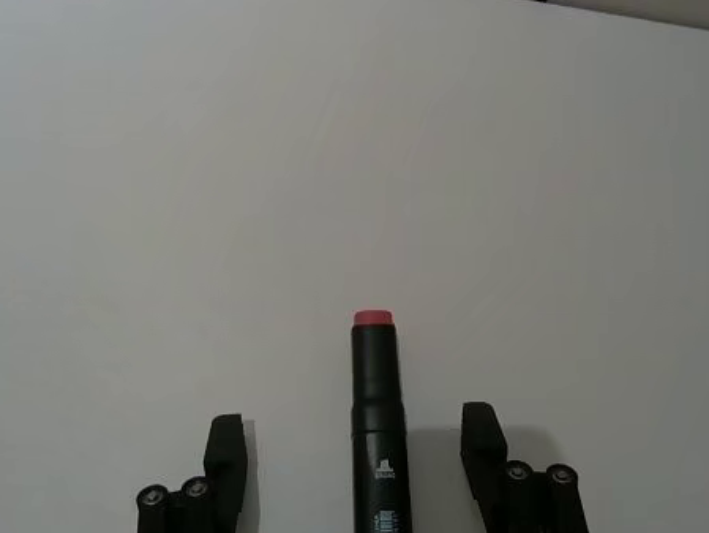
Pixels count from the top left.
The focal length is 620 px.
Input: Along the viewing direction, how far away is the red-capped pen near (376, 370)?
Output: About 0.183 meters.
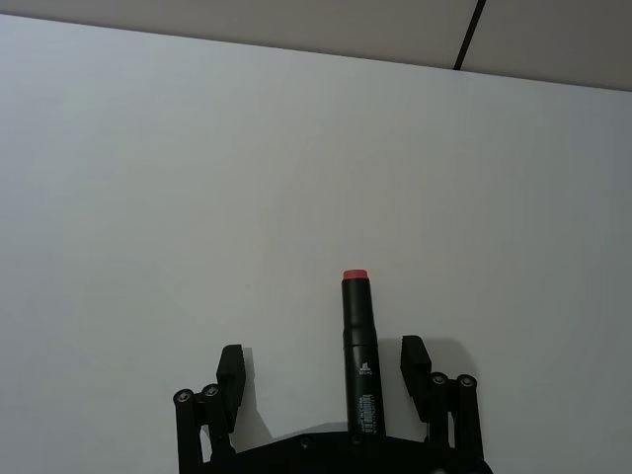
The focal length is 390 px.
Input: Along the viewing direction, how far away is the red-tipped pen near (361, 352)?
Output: About 0.178 meters.
